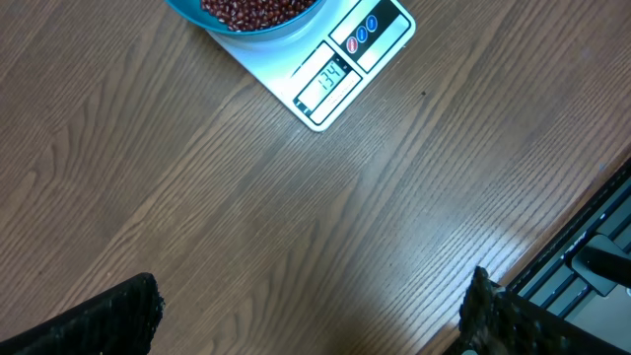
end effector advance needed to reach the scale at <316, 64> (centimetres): 27.4
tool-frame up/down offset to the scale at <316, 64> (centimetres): up 3.3
